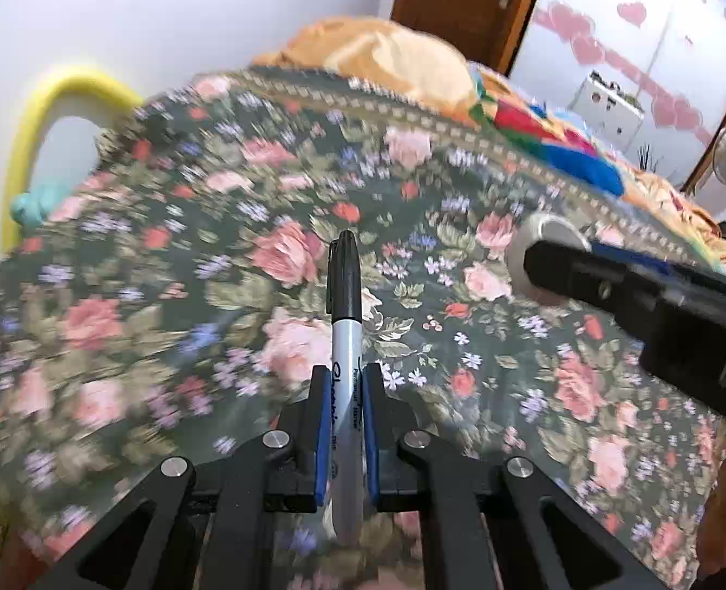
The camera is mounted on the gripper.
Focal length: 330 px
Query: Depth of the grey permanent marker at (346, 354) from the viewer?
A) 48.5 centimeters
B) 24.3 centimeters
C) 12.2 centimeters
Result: C)
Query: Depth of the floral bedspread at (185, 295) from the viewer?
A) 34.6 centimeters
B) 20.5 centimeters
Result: B)
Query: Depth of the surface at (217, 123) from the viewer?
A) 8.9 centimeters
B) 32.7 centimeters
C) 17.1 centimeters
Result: B)
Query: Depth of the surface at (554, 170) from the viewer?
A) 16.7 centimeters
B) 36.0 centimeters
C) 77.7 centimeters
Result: B)
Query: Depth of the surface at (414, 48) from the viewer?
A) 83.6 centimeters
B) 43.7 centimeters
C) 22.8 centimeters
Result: B)
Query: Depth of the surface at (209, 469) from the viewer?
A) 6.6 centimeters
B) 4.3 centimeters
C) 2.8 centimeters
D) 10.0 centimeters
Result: A)
